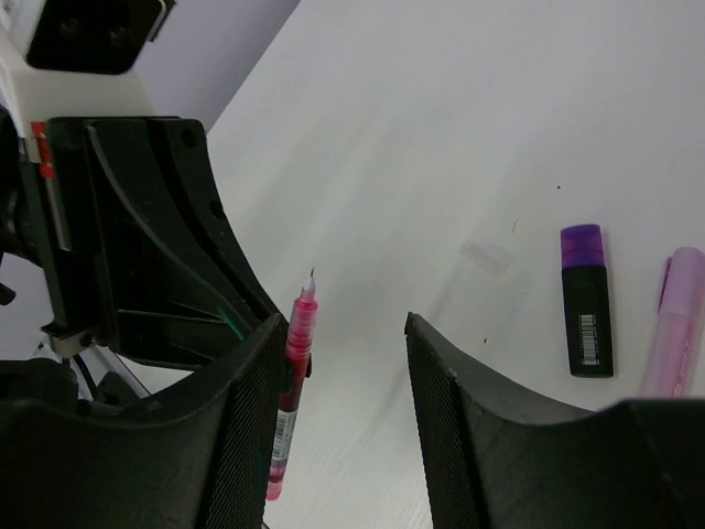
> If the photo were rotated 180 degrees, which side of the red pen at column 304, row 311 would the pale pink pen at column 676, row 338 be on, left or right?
left
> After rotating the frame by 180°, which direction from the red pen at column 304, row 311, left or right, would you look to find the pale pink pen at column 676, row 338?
left
